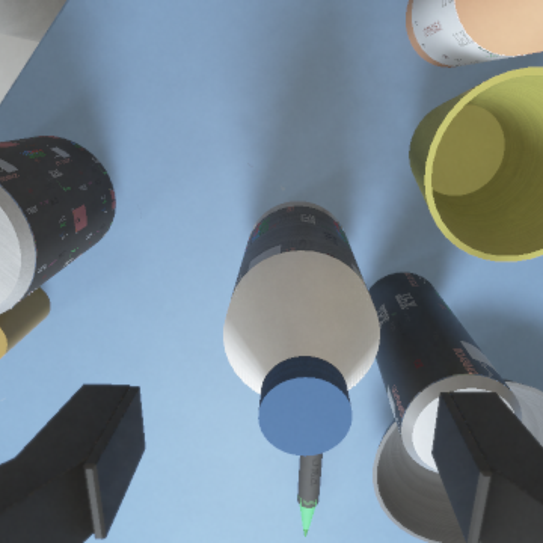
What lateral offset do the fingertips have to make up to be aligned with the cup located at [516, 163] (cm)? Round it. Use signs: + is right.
13
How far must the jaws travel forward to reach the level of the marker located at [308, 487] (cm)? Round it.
21
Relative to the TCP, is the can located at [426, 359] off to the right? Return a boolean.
true
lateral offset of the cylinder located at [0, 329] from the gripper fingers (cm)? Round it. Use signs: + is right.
-17
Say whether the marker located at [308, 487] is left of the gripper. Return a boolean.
false
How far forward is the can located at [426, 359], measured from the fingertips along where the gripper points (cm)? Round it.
11
